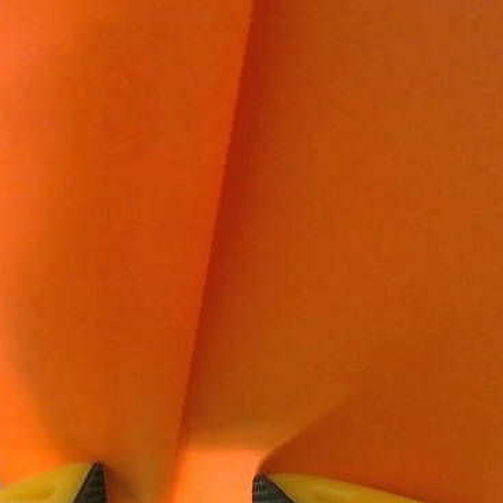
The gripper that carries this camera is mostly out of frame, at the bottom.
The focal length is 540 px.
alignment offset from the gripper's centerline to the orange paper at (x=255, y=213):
8 millimeters to the right; 51 millimeters up.
